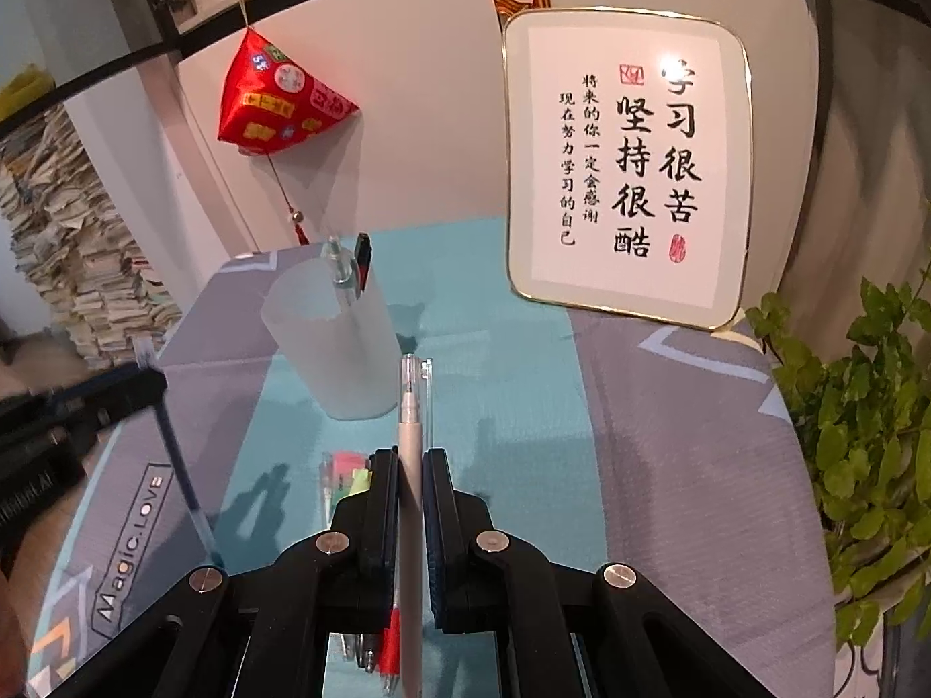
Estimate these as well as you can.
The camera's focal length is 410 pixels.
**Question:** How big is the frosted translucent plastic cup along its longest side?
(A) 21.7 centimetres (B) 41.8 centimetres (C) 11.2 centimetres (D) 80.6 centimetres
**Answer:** (C) 11.2 centimetres

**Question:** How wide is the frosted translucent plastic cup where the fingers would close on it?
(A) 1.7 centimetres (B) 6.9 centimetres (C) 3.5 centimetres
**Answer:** (B) 6.9 centimetres

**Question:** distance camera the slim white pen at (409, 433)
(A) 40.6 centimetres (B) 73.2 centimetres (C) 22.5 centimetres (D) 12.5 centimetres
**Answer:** (D) 12.5 centimetres

